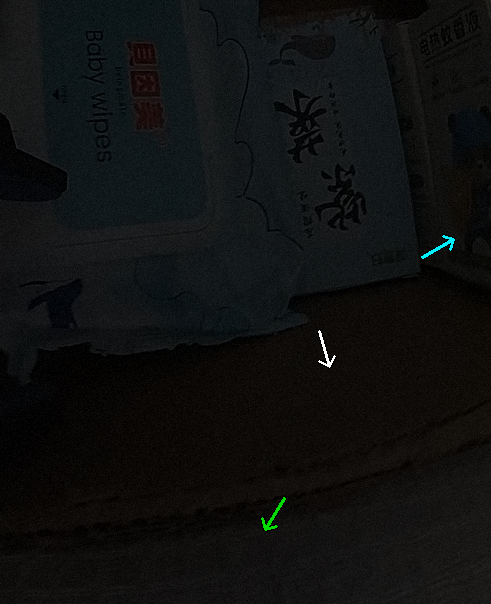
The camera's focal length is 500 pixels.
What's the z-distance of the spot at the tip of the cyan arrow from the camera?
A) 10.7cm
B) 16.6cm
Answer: B
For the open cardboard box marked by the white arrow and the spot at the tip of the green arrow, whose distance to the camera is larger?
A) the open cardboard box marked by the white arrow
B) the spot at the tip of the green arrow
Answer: A
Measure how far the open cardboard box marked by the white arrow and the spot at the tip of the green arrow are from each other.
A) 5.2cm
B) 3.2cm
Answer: A
